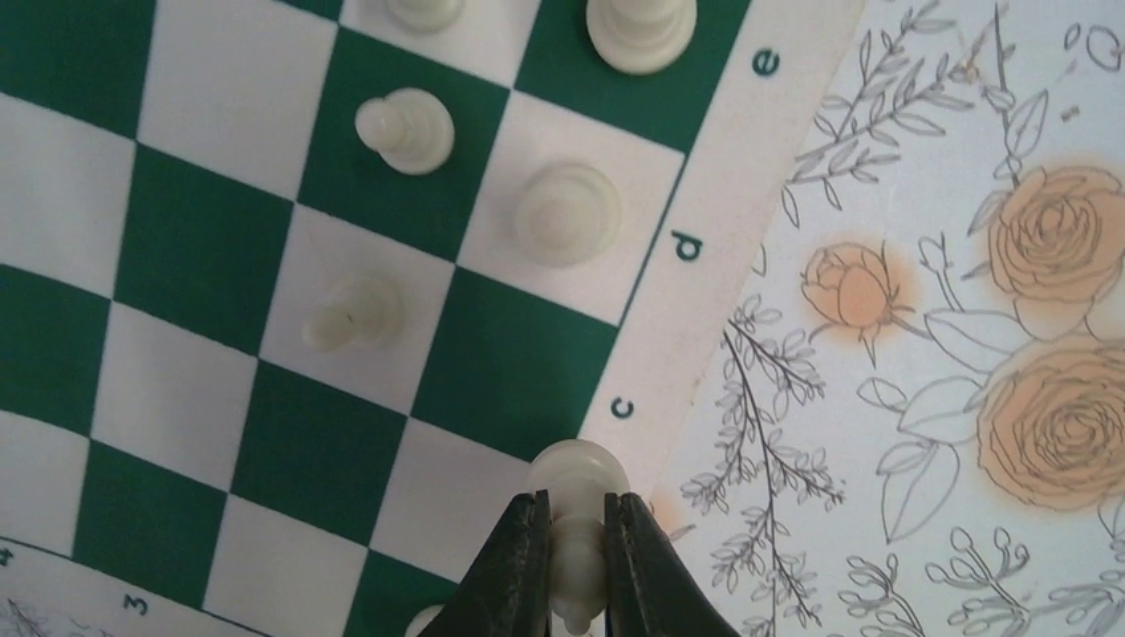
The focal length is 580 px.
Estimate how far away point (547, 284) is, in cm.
12.1
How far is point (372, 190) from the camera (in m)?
0.12
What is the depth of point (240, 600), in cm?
14.7
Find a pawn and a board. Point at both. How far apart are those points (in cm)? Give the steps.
Pawn: pixel (403, 122), depth ≈ 9.8 cm
Board: pixel (259, 485), depth ≈ 13.9 cm
Gap across the image ≈ 8.8 cm
Depth gap = 13.9 − 9.8 = 4.1 cm
Distance = √(gap across the image² + depth gap²) = √(8.8² + 4.1²) = 9.7 cm
